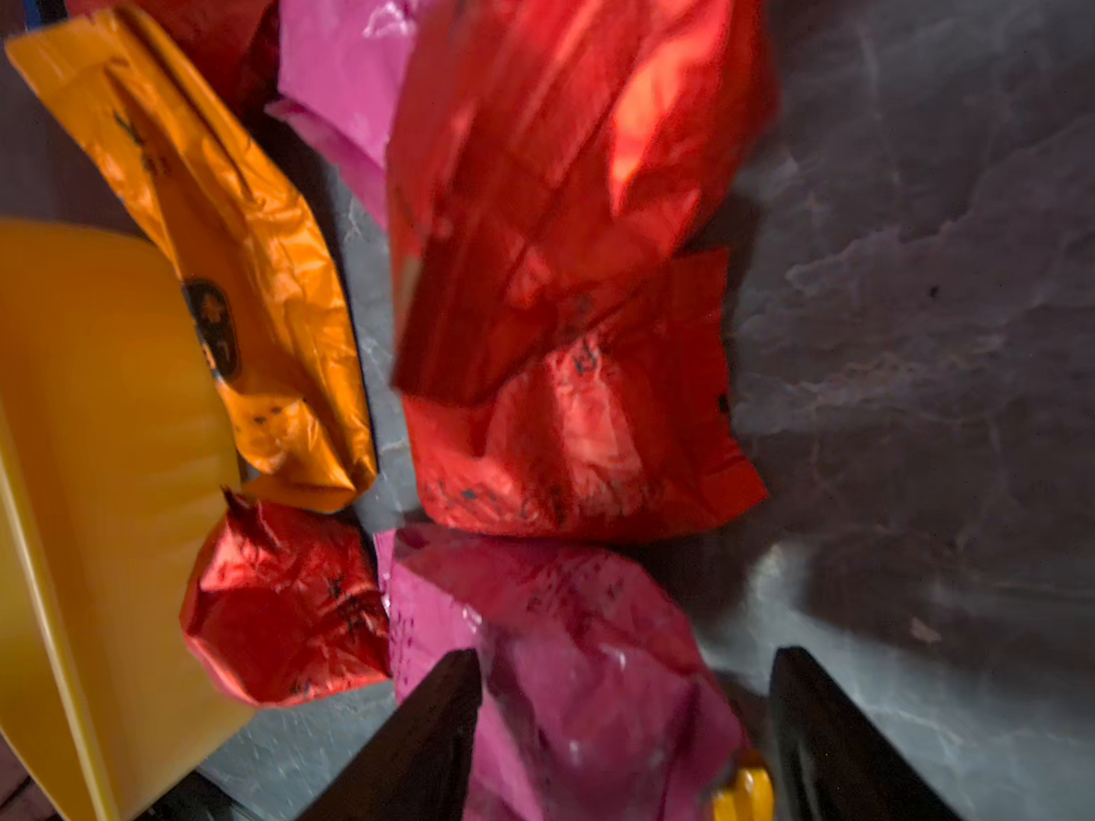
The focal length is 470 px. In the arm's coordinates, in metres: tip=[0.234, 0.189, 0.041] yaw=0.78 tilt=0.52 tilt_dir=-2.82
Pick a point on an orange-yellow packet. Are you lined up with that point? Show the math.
Orange-yellow packet: at (107, 71)
Spot straight below the gripper: (621, 683)
Offset right in the image ~ -0.129 m
Offset up in the image ~ 0.118 m
Image right, in the arm's axes = (cos(yaw), sin(yaw)) = (cos(0.78), sin(0.78)) = (0.711, 0.703)
Image up, in the arm's axes = (-sin(yaw), cos(yaw)) = (-0.703, 0.711)
Move = offset right * image right + offset up * image up = -0.129 * (0.711, 0.703) + 0.118 * (-0.703, 0.711) = (-0.175, -0.007) m
New position = tip + move = (0.234, 0.189) + (-0.175, -0.007) = (0.059, 0.182) m
Length of the move = sqrt((-0.175)**2 + (-0.007)**2) = 0.175 m
Lined up (within 0.02 m)? 0.175 >= 0.02, so no
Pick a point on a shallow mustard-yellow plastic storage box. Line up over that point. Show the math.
Shallow mustard-yellow plastic storage box: at (93, 432)
Spot straight below the gripper: (621, 683)
Offset right in the image ~ -0.179 m
Offset up in the image ~ 0.029 m
Image right, in the arm's axes = (cos(yaw), sin(yaw)) = (cos(0.78), sin(0.78)) = (0.711, 0.703)
Image up, in the arm's axes = (-sin(yaw), cos(yaw)) = (-0.703, 0.711)
Move = offset right * image right + offset up * image up = -0.179 * (0.711, 0.703) + 0.029 * (-0.703, 0.711) = (-0.148, -0.105) m
New position = tip + move = (0.234, 0.189) + (-0.148, -0.105) = (0.086, 0.084) m
Length of the move = sqrt((-0.148)**2 + (-0.105)**2) = 0.181 m
Lined up already (within 0.02 m)? 0.181 >= 0.02, so no
